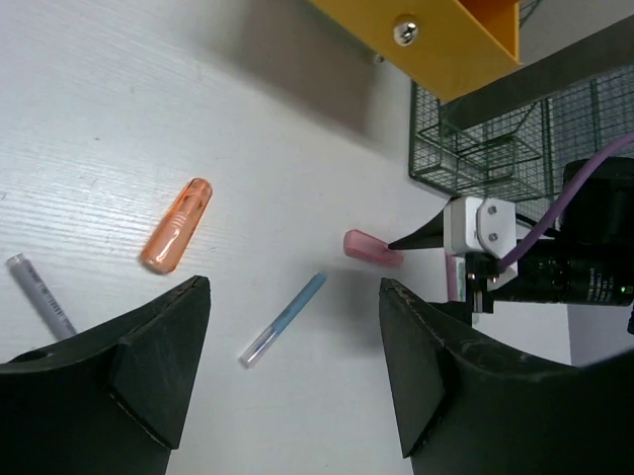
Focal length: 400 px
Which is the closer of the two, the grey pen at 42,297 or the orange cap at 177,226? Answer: The grey pen
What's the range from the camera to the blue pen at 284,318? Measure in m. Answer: 0.368 m
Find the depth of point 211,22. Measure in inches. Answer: 14.6 in
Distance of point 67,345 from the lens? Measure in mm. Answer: 81 mm
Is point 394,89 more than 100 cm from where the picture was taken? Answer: No
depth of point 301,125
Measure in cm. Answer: 42.0 cm
